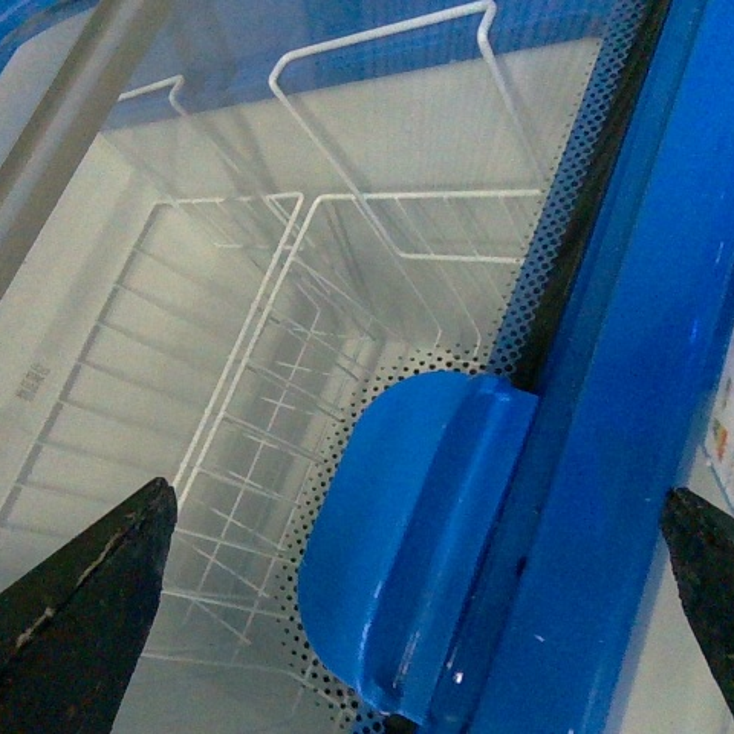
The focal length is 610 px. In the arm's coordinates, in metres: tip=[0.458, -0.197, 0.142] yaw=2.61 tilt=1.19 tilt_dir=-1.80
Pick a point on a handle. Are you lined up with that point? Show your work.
Handle: at (410, 535)
Spot straight below the gripper: (512, 559)
Gap right in the image ≈ -0.016 m
Gap up in the image ≈ 0.004 m
Image right, in the arm's axes = (cos(yaw), sin(yaw)) = (cos(2.61), sin(2.61)) = (-0.862, 0.507)
Image up, in the arm's axes = (-sin(yaw), cos(yaw)) = (-0.507, -0.862)
Move = gap right × image right + gap up × image up = -0.016 × (-0.862, 0.507) + 0.004 × (-0.507, -0.862) = (0.012, -0.012) m
Goal = tip + move = (0.458, -0.197) + (0.012, -0.012) = (0.470, -0.209) m
Length of the move = √(0.012² + (-0.012)²) = 0.017 m
Lined up (within 0.02 m)? 0.017 < 0.02, so yes
